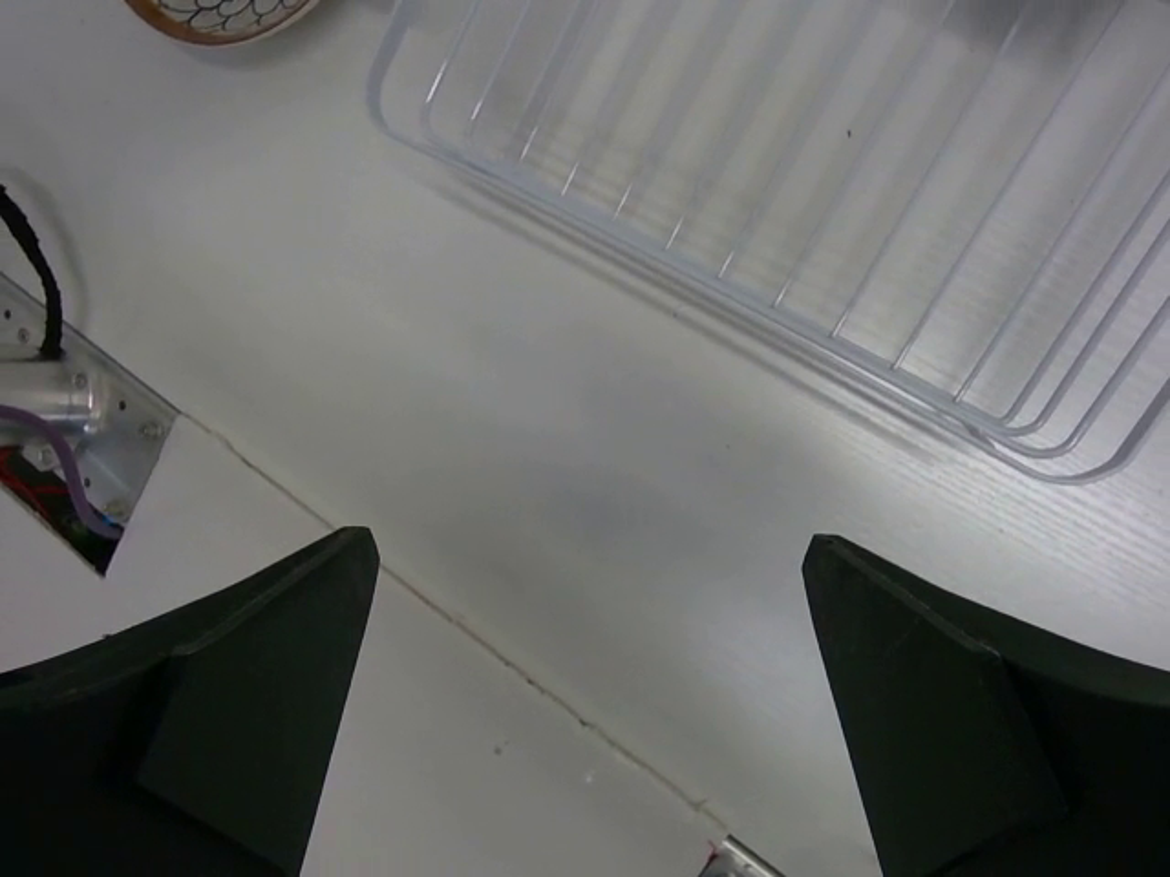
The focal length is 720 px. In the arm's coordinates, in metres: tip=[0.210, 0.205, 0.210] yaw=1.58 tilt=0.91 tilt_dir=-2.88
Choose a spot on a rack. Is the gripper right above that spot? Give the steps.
Rack: pixel (911, 190)
Where the gripper would land: (723, 497)
Gap right in the image ≈ 0.088 m
Gap up in the image ≈ 0.142 m
Image right, in the arm's axes = (cos(yaw), sin(yaw)) = (cos(1.58), sin(1.58)) = (-0.009, 1.000)
Image up, in the arm's axes = (-sin(yaw), cos(yaw)) = (-1.000, -0.009)
Move = gap right × image right + gap up × image up = 0.088 × (-0.009, 1.000) + 0.142 × (-1.000, -0.009) = (-0.143, 0.087) m
New position = tip + move = (0.210, 0.205) + (-0.143, 0.087) = (0.067, 0.292) m
Length of the move = √((-0.143)² + 0.087²) = 0.167 m
Lined up (within 0.02 m)? 0.167 ≥ 0.02, so no
